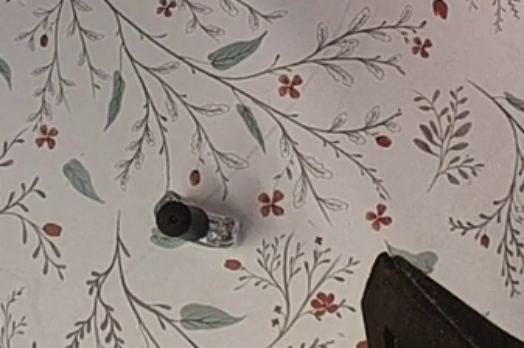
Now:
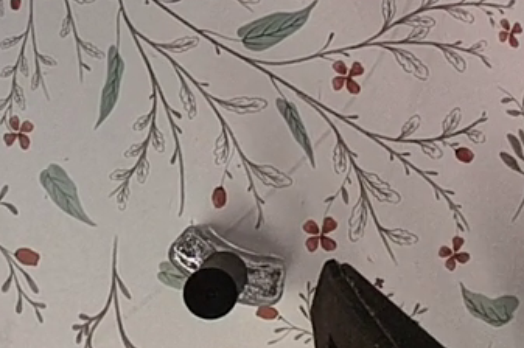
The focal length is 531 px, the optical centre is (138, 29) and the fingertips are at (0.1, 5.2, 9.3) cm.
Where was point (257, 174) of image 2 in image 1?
[223, 160]
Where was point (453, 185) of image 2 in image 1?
[375, 165]
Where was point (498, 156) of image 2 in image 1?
[412, 141]
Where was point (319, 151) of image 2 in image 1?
[269, 141]
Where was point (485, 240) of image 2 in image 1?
[404, 207]
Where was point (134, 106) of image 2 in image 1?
[132, 114]
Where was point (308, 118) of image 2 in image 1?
[260, 118]
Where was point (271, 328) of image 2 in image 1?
[236, 277]
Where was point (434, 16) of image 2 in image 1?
[358, 38]
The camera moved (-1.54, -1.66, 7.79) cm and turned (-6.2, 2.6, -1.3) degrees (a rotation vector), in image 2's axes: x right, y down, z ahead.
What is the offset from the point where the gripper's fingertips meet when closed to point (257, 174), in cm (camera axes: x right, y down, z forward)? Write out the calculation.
In image 1: (223, 160)
Lens distortion: small
Corrected for the turn = (223, 160) rotated by (6.2, -2.6, 1.3) degrees = (195, 101)
Shift in y = 101 - 174 = -73 px
Pixels from centre = 101 - 29 = 72 px
Depth = (focal length × move down - pixels from centre × move ahead) / shift = (531 × (-1.66) - 72 × 7.79) / (-73) = (-881.46 - 560.88) / (-73) = -1442.34 / (-73) = 19.8 cm
Right of the camera ≈ 4.6 cm
Down from the camera ≈ 5.6 cm
From the fingertips = (right, down, depth) - fingertips = (4.6, 5.6, 19.8) - (0.1, 5.2, 9.3) = (4.5, 0.4, 10.5) cm
Is that point where the fingertips would close? no
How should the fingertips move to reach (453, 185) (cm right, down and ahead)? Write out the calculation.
In image 1: (375, 165)
Lens distortion: too large to triangulate
Depth by eye ≈ 17.3 cm
Right of the camera ≈ 12.1 cm
Down from the camera ≈ 6.0 cm
From the fingertips = (right, down, depth) - fingertips = (12.1, 6.0, 17.3) - (0.1, 5.2, 9.3) = (12.0, 0.8, 8.0) cm
Is that point where the fingertips would close? no
